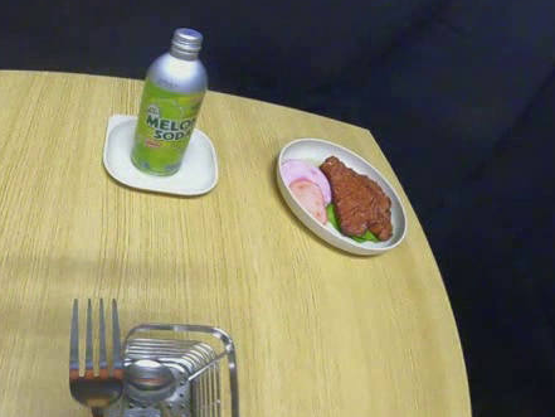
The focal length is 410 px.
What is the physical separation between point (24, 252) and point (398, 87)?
78.0cm

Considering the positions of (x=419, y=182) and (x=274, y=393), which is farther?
(x=419, y=182)

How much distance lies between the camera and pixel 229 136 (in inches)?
22.69

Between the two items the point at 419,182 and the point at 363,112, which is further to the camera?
the point at 419,182

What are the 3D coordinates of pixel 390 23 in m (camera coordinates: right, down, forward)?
(0.257, -0.394, 0.688)

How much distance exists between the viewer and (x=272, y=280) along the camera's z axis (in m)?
0.429

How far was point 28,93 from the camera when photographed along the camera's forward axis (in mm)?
495

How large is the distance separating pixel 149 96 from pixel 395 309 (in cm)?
38.7

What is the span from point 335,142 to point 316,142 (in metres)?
0.104

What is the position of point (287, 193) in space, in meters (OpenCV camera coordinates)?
(0.013, -0.021, 0.497)

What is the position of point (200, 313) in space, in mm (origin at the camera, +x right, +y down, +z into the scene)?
(-68, 110, 365)

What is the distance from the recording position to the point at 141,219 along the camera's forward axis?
0.412 m

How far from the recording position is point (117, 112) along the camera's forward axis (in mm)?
528

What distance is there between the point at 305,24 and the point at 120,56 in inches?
13.15

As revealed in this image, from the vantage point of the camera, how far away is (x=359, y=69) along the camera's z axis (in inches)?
30.57

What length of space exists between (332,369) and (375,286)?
14.4 centimetres

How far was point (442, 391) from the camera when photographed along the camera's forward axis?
0.440 metres

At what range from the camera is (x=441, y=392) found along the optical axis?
0.437m

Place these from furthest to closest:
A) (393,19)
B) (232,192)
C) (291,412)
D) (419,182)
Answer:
(419,182) → (393,19) → (232,192) → (291,412)

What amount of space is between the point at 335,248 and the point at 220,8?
0.468m

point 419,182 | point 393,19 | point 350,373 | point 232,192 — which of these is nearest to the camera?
point 350,373

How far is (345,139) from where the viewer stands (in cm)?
71.0

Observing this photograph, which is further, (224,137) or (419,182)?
(419,182)
